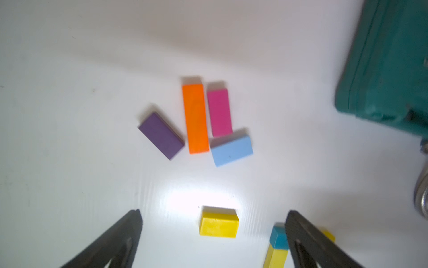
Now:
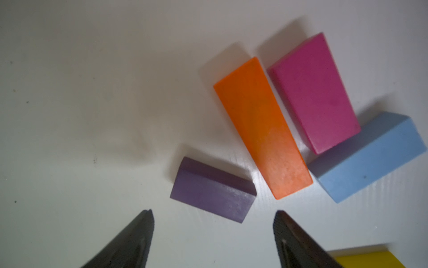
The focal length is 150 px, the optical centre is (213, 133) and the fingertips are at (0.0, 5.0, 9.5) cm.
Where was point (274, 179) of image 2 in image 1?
[192, 142]
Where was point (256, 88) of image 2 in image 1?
[198, 95]
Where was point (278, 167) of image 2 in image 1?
[196, 136]
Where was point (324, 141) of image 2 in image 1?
[217, 132]
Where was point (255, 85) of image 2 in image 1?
[198, 94]
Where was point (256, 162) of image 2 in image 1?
[187, 129]
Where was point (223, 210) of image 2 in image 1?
[163, 147]
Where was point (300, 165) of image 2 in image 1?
[205, 139]
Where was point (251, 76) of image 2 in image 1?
[198, 89]
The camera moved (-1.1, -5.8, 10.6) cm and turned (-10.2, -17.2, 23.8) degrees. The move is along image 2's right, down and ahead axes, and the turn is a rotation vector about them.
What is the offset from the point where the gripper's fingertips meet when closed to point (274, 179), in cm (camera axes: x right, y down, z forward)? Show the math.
In image 1: (192, 142)
Lens distortion: small
Corrected for the turn = (192, 142) rotated by (10.2, 17.2, -23.8) degrees = (236, 114)
Disparity in y = 114 - 179 = -65 px
Pixels from centre = 114 - 133 = -19 px
Depth = (focal length × move down - pixels from centre × move ahead) / disparity = (150 × (-5.8) - (-19) × 10.6) / (-65) = (-870 - (-201.4)) / (-65) = -668.6 / (-65) = 10.3 cm
Right of the camera ≈ 4.2 cm
Down from the camera ≈ 2.9 cm
Offset = (right, down, depth) - fingertips = (4.2, 2.9, 10.3) - (0.0, 5.0, 9.5) = (4.2, -2.1, 0.8) cm
If I closed now, would that point be between the fingertips? no
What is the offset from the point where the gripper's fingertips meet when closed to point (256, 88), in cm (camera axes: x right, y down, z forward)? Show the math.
In image 1: (198, 95)
Lens distortion: small
Corrected for the turn = (198, 95) rotated by (10.2, 17.2, -23.8) degrees = (222, 66)
Disparity in x = 222 - 256 = -34 px
Pixels from centre = 222 - 213 = 9 px
Depth = (focal length × move right - pixels from centre × move ahead) / disparity = (150 × (-1.1) - 9 × 10.6) / (-34) = (-165 - 95.4) / (-34) = -260.4 / (-34) = 7.7 cm
Right of the camera ≈ 2.2 cm
Down from the camera ≈ -2.1 cm
Offset = (right, down, depth) - fingertips = (2.2, -2.1, 7.7) - (0.0, 5.0, 9.5) = (2.2, -7.1, -1.8) cm
If I closed now, would that point be between the fingertips? no
